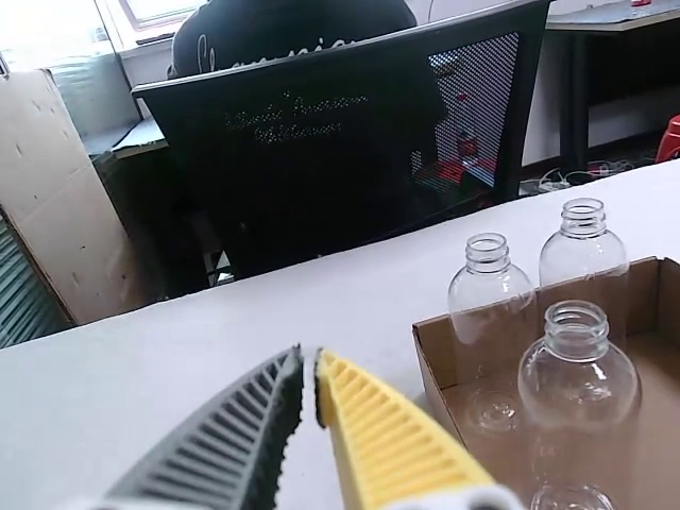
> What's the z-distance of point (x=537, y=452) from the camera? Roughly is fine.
206 millimeters
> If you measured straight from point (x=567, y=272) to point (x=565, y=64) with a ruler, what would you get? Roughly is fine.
2457 millimeters
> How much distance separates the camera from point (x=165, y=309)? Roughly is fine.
514 millimeters
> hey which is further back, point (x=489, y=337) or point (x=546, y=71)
point (x=546, y=71)
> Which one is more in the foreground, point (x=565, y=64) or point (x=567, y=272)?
point (x=567, y=272)
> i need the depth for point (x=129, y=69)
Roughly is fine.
2344 millimeters
